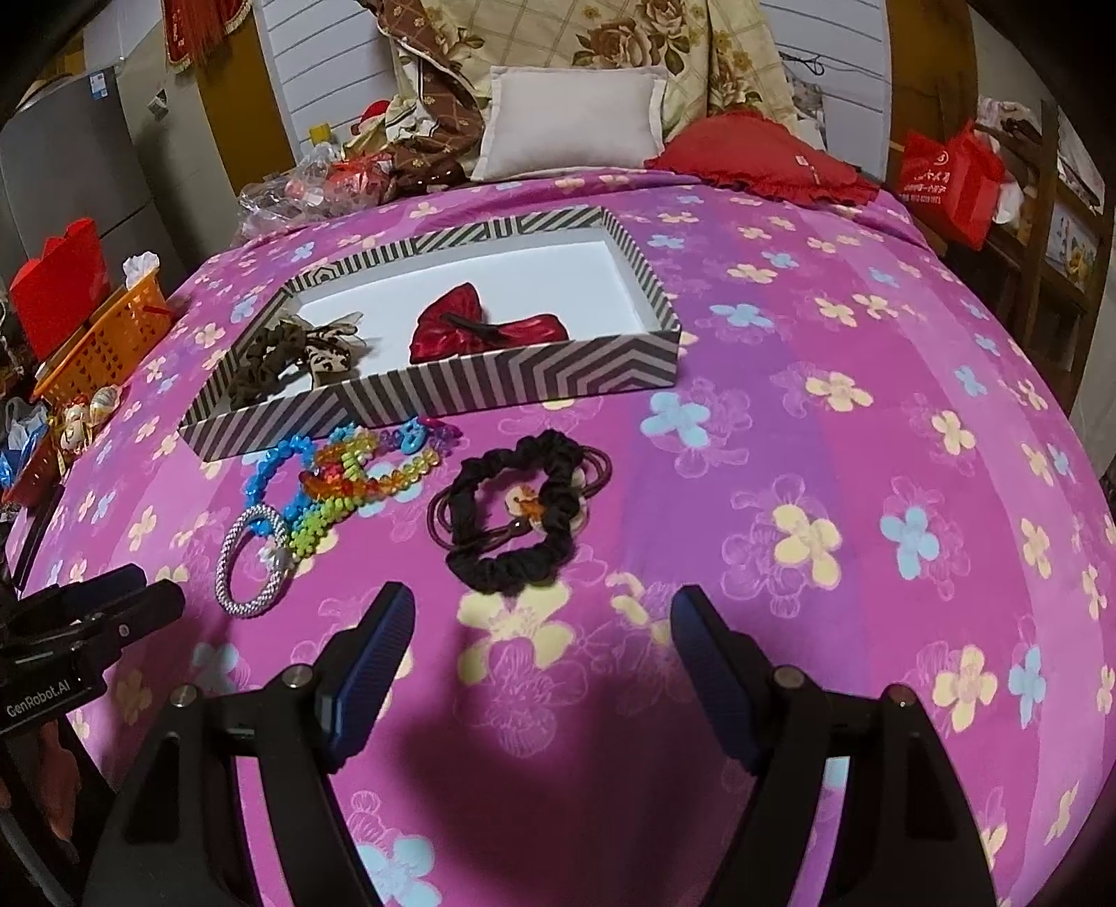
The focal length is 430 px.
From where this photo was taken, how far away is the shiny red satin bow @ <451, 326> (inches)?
Roughly 9.9 inches.

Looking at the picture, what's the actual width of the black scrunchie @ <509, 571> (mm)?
Roughly 51 millimeters.

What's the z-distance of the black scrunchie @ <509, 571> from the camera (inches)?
Roughly 5.9 inches.

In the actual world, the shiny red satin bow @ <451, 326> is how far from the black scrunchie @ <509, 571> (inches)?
Roughly 6.7 inches.

